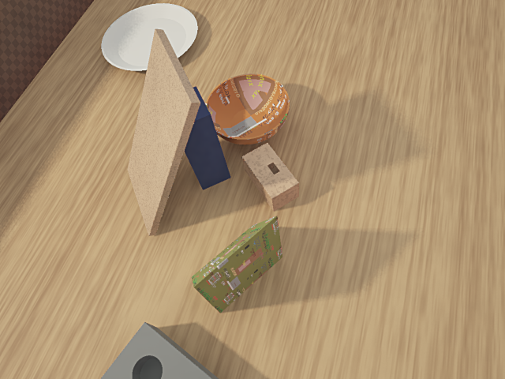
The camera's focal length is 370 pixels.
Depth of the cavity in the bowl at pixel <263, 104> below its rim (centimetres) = 3.8
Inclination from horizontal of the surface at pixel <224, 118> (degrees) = 39
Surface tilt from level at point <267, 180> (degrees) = 0
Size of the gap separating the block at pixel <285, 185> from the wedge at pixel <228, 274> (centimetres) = 3.2
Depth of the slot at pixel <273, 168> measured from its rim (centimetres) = 1.4
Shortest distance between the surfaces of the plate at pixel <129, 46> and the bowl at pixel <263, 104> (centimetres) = 11.9
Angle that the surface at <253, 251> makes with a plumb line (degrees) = 0
